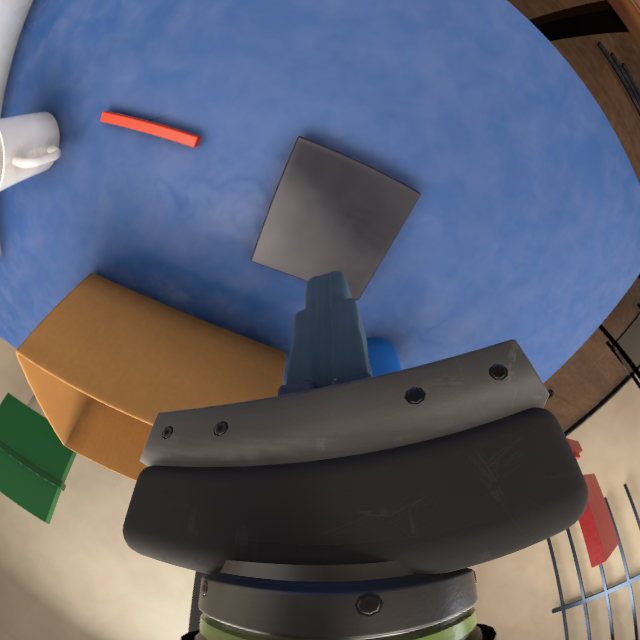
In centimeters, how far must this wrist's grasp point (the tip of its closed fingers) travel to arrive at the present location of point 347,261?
15.2

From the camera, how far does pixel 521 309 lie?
35.2cm

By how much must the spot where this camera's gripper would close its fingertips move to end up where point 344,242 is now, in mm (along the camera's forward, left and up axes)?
(130, -20, 62)

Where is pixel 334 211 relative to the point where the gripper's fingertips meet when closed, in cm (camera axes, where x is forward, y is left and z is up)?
(11.0, -0.9, 8.8)

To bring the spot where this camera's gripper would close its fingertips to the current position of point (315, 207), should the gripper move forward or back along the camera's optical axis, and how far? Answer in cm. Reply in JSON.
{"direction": "forward", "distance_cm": 10.8}

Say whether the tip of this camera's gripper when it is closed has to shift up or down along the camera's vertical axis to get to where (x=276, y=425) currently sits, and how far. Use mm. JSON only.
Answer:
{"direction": "down", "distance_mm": 42}

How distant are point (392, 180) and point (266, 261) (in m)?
0.153

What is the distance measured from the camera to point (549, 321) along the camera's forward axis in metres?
0.366

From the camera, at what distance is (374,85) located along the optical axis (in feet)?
0.656

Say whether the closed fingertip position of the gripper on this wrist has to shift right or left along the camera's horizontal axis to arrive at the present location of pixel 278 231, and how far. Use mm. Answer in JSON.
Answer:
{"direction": "left", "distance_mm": 47}

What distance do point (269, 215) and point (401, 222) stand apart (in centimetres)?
13.2

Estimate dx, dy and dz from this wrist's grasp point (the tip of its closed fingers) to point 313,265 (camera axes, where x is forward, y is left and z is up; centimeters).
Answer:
(14.6, 1.2, 4.1)

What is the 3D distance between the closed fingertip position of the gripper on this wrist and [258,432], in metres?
0.100

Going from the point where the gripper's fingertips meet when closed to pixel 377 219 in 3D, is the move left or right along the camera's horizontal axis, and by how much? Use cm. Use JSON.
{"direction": "right", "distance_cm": 5.2}

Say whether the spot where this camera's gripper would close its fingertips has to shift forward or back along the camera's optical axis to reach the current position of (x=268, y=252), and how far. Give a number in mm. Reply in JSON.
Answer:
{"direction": "forward", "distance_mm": 137}

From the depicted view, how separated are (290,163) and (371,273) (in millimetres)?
143

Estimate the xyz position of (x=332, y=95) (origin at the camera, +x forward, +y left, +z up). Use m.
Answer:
(0.208, -0.012, 0.208)

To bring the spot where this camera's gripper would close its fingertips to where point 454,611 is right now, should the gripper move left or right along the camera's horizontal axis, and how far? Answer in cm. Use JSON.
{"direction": "right", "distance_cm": 1.7}

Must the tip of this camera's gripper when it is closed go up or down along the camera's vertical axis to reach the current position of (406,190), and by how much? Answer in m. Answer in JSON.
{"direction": "up", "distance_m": 0.108}

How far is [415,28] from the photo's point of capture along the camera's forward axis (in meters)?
0.157
